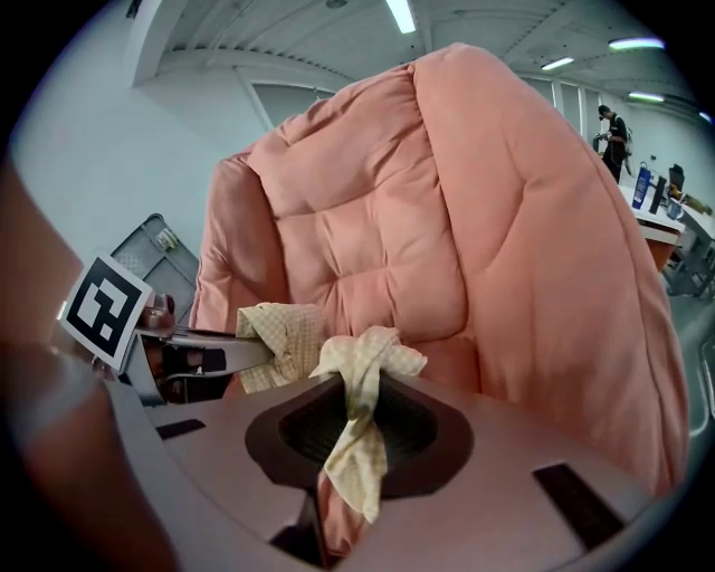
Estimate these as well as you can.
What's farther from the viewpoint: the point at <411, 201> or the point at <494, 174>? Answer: The point at <411, 201>.
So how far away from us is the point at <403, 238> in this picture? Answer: Approximately 0.27 meters.
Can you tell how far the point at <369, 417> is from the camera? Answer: Approximately 0.09 meters.
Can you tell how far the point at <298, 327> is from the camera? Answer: Approximately 0.19 meters.
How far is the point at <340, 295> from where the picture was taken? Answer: Approximately 0.35 meters.
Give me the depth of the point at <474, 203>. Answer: Approximately 0.18 meters.
